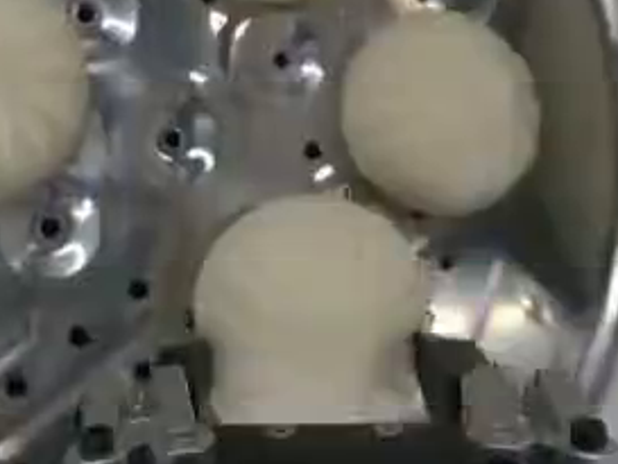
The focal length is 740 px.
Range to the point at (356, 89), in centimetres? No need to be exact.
26 centimetres
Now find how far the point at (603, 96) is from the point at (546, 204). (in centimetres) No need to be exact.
4 centimetres
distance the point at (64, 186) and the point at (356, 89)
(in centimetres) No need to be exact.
11 centimetres
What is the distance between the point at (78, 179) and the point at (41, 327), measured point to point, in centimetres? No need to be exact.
5 centimetres
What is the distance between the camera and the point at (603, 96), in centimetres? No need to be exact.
25 centimetres
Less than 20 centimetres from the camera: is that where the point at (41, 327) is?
nope
